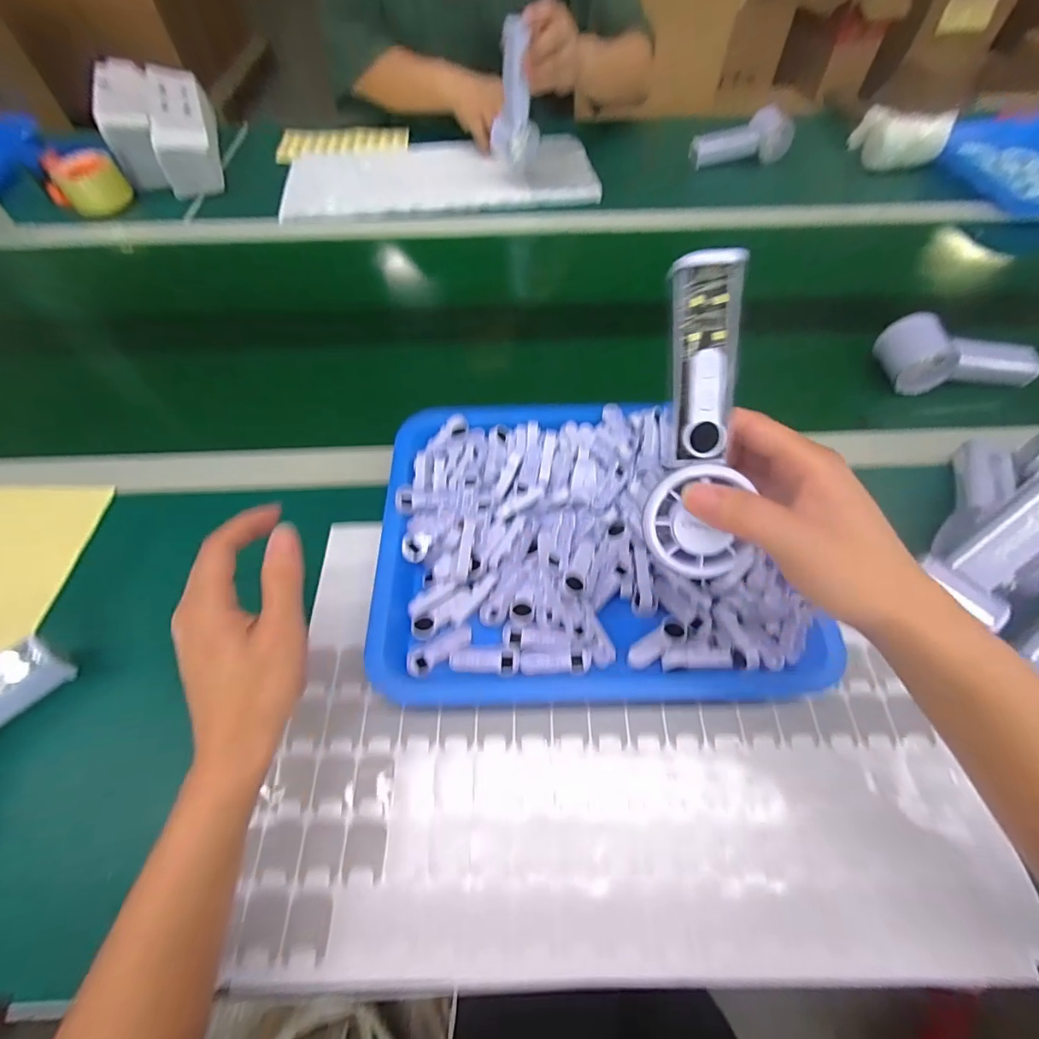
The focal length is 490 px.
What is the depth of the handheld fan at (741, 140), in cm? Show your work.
Endpoints: (694, 167), (794, 124)
Actual span: about 17.7 cm
Apparent span = sqrt((794 - 694)^2 + (167 - 124)^2) = 109 px
Depth = focal length * actual span / apparent span = 490 * 17.7 / 109 = 79.6 cm
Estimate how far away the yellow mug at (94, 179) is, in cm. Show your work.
Endpoints: (45, 188), (133, 188)
Actual span: about 13.7 cm
Apparent span = 133 - 45 = 88 px
Depth = focal length * actual span / apparent span = 490 * 13.7 / 88 = 76.3 cm
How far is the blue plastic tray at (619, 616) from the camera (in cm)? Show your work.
Endpoints: (365, 637), (840, 628)
Actual span: about 38.9 cm
Apparent span = sqrt((840 - 365)^2 + (637 - 628)^2) = 475 px
Depth = focal length * actual span / apparent span = 490 * 38.9 / 475 = 40.1 cm
